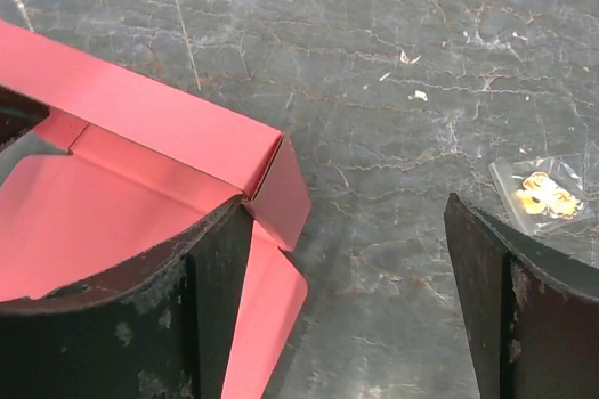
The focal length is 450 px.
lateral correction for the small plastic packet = Right
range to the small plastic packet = 23.7 cm
